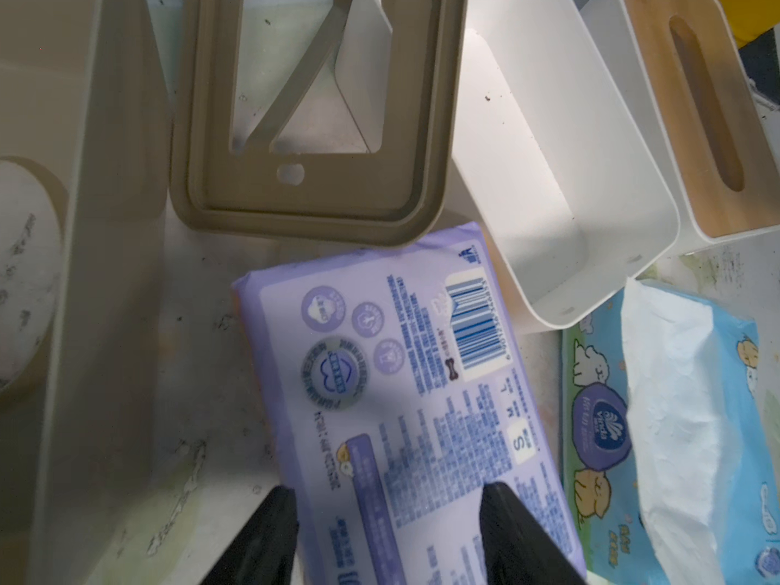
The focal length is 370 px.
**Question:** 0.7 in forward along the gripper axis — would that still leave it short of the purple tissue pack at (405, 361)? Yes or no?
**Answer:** Yes

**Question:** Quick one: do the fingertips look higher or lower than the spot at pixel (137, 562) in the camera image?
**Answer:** Higher

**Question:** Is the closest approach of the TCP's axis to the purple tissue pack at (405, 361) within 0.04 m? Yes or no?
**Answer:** Yes

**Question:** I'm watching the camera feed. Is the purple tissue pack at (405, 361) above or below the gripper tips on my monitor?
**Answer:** Above

